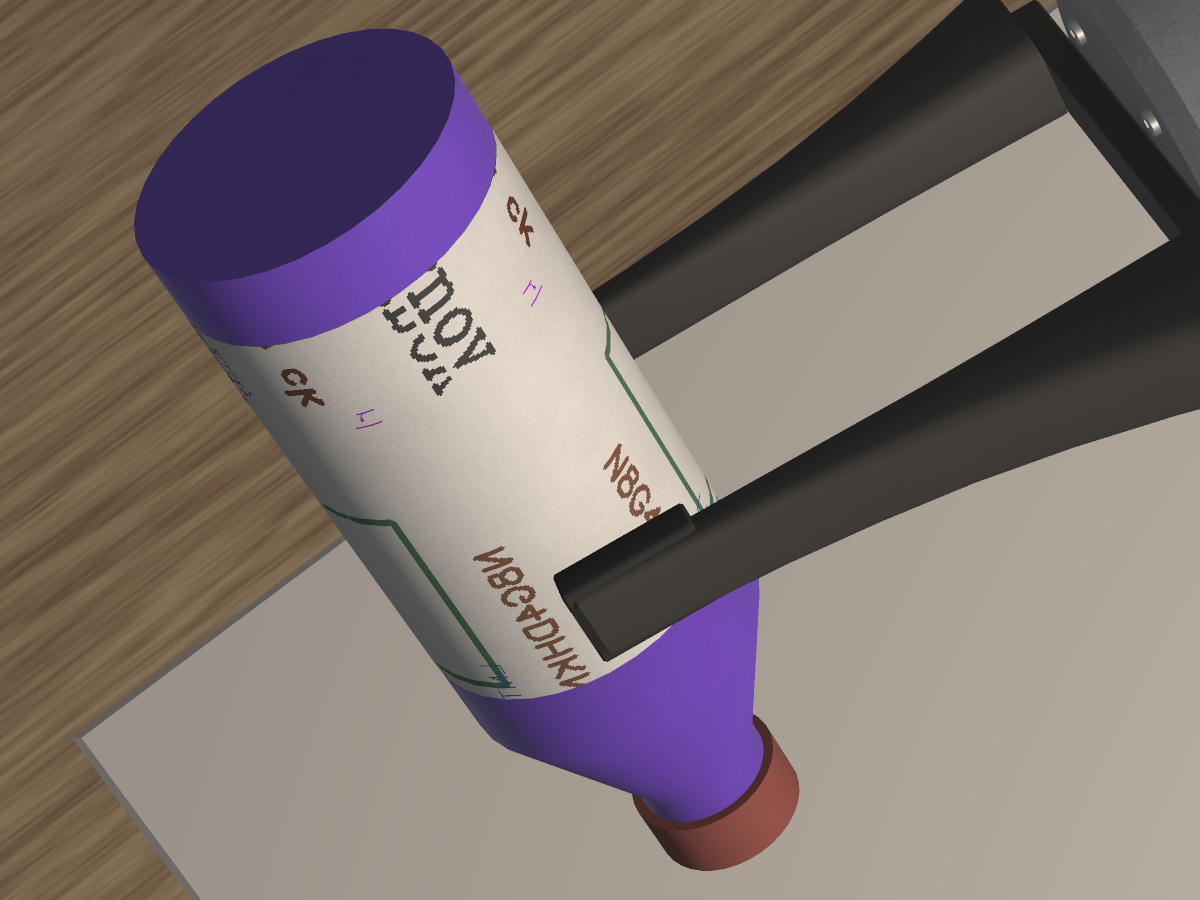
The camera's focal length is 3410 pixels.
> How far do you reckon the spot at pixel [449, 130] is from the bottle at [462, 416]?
4.8 centimeters.
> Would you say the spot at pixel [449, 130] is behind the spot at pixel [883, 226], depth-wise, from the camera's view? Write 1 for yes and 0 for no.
0
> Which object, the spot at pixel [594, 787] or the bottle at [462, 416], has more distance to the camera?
The spot at pixel [594, 787].
